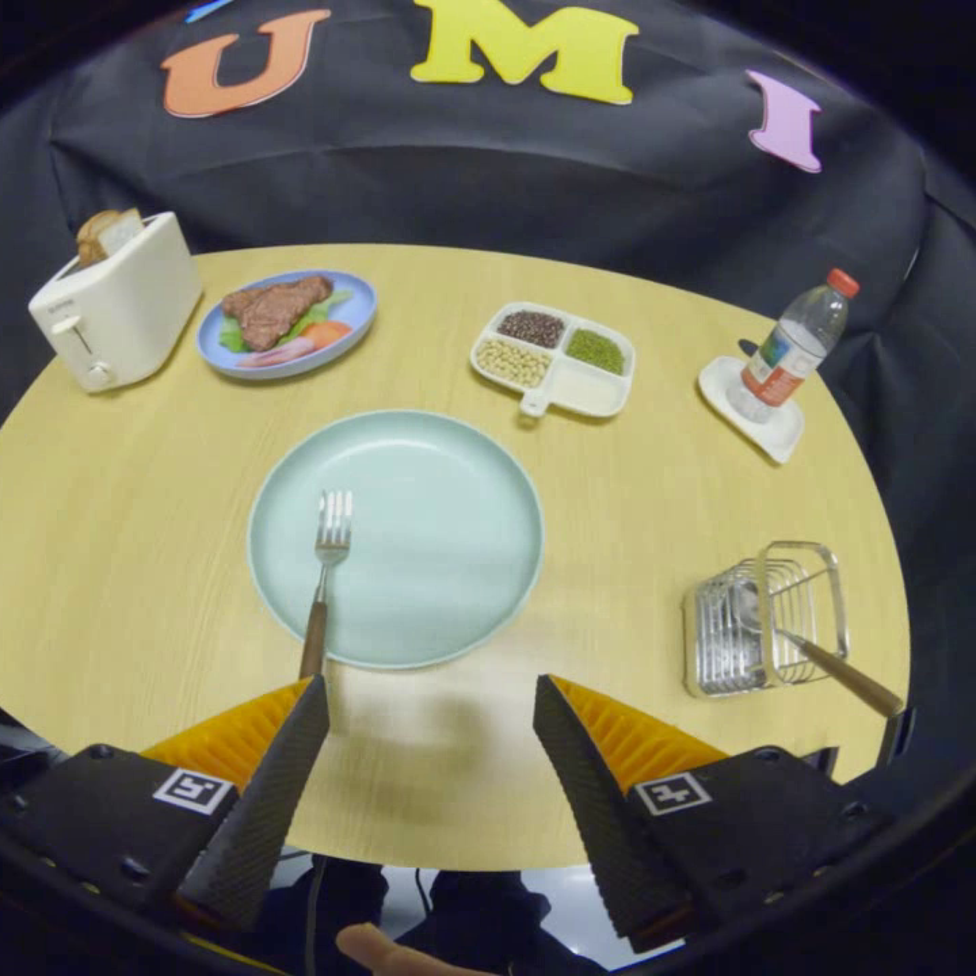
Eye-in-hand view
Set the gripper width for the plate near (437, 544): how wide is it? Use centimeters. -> Probably around 20.9 cm.
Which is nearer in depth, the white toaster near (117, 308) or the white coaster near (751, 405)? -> The closer one is the white toaster.
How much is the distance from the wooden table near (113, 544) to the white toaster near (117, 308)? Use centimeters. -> 25.1 cm
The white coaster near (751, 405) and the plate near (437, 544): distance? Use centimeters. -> Approximately 38.1 cm.
